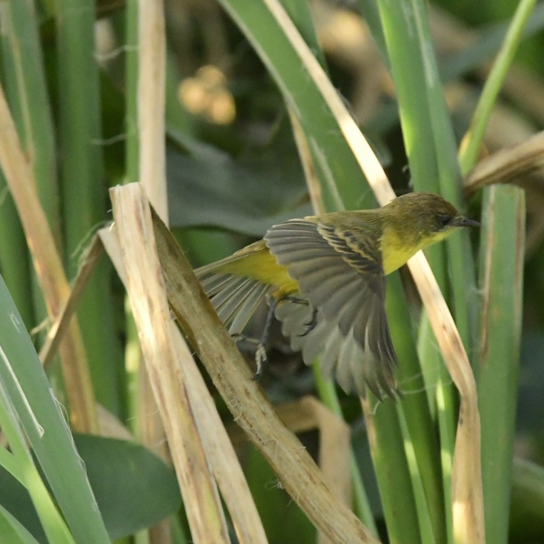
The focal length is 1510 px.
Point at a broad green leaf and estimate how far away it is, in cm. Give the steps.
Pixel: (128, 483)
Edge pixels: (83, 435), (160, 520)
Size in pixels = sqrt((160 - 83)**2 + (520 - 435)**2) = 115 px
Real size ~ 4.3 cm
Depth = focal length * real size / size in pixels = 1510 * 4.3 / 115 = 56.5 cm
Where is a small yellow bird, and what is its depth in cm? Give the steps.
Pixel: (333, 283)
Edge pixels: (227, 324), (476, 224)
Size in pixels = sqrt((476 - 227)**2 + (324 - 224)**2) = 268 px
Real size ~ 10.8 cm
Depth = focal length * real size / size in pixels = 1510 * 10.8 / 268 = 60.9 cm
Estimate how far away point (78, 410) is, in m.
0.623
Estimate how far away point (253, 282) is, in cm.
68.7
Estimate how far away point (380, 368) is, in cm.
55.1
